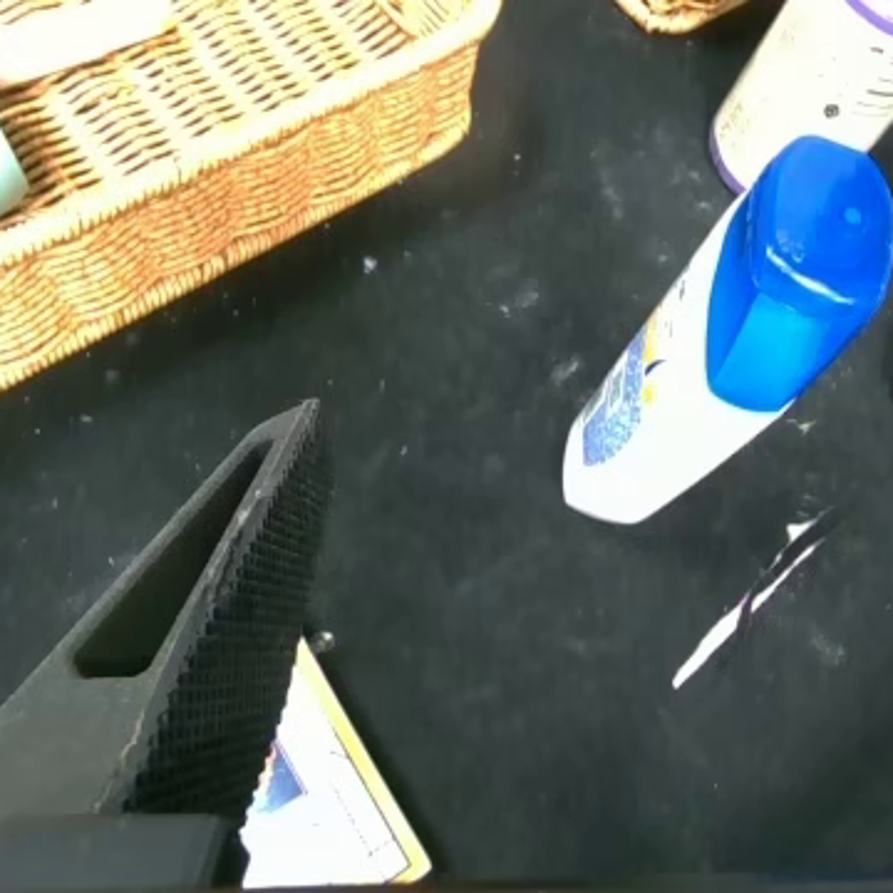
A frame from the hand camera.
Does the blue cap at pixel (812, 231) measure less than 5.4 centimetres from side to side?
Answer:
yes
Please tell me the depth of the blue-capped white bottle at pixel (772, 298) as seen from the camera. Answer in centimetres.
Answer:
About 16.7 centimetres.
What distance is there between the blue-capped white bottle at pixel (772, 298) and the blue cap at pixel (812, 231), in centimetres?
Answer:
Close to 1.6 centimetres.
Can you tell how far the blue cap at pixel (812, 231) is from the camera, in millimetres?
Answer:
166 millimetres, roughly.
